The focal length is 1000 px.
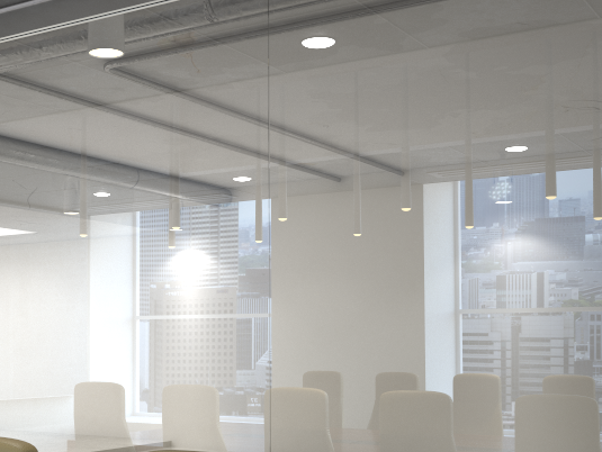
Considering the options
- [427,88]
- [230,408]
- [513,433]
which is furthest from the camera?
[230,408]

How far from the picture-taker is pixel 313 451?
14.0ft

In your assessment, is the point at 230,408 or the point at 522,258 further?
the point at 230,408

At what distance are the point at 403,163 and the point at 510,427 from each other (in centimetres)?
115

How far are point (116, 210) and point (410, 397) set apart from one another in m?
1.77

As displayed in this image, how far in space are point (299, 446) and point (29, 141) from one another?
2.22m

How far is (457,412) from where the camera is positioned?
3.99 metres

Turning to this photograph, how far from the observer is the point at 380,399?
4152mm

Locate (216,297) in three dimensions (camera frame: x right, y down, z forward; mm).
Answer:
(-388, 329, 4581)

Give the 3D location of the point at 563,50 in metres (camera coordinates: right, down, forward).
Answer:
(0.98, -0.66, 3.95)

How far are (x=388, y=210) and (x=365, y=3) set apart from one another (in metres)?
0.90

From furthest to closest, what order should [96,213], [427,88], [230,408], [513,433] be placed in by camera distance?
[96,213], [230,408], [427,88], [513,433]

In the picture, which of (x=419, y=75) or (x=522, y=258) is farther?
(x=419, y=75)

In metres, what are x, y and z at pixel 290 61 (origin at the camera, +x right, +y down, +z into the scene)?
(-0.05, -0.73, 4.52)

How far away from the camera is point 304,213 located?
4410mm

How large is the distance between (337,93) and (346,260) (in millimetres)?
722

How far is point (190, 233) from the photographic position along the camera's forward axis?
15.4 feet

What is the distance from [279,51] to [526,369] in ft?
5.79

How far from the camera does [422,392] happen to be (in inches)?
160

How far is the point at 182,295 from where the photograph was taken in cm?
467

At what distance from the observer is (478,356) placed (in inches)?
157

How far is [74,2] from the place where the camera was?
5.14m

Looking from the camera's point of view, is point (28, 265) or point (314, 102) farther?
point (28, 265)
